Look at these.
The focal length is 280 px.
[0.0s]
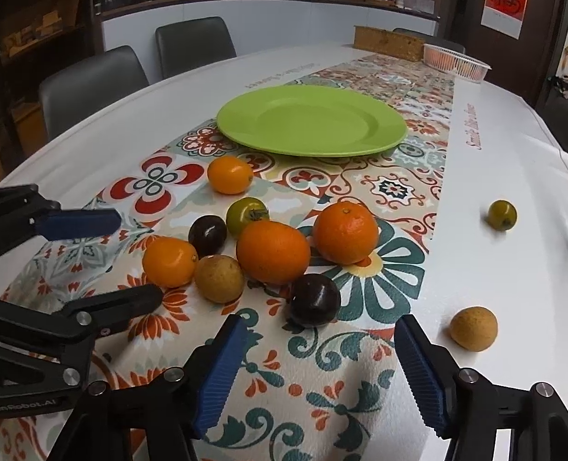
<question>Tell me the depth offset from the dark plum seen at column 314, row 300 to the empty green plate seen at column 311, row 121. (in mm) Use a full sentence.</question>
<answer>With the dark plum seen at column 314, row 300 set to zero depth, the empty green plate seen at column 311, row 121 sits at 187 mm.</answer>
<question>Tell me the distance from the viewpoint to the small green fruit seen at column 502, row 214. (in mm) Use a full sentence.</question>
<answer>The picture puts the small green fruit seen at column 502, row 214 at a depth of 184 mm.</answer>
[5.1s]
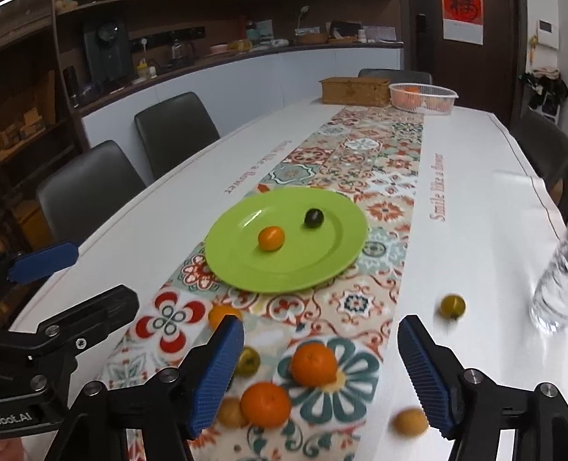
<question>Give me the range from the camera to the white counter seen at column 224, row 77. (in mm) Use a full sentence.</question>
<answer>The white counter seen at column 224, row 77 lies at roughly 1422 mm from the camera.</answer>
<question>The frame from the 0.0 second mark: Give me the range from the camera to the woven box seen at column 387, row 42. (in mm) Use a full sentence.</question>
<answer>The woven box seen at column 387, row 42 appears at a camera distance of 813 mm.</answer>
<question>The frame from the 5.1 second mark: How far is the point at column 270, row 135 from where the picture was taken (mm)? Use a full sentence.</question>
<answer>The camera is separated from the point at column 270, row 135 by 780 mm.</answer>
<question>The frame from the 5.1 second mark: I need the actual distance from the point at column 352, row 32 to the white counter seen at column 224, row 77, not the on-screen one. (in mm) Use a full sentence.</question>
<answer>A string stretched from the point at column 352, row 32 to the white counter seen at column 224, row 77 would measure 1057 mm.</answer>
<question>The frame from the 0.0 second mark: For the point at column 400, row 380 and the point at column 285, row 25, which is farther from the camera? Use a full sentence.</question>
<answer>Between the point at column 400, row 380 and the point at column 285, row 25, the greater distance from the camera belongs to the point at column 285, row 25.</answer>
